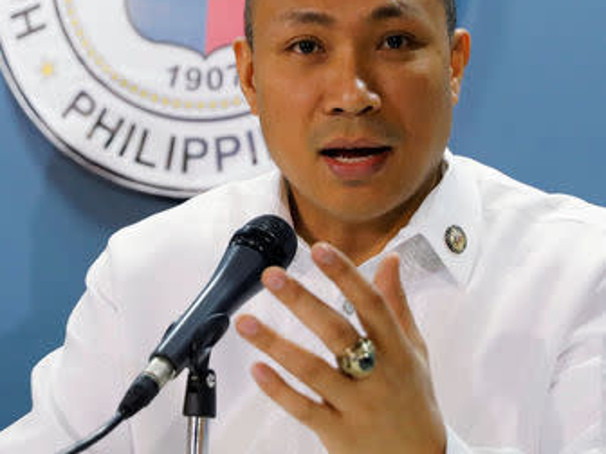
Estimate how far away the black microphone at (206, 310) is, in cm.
241.4
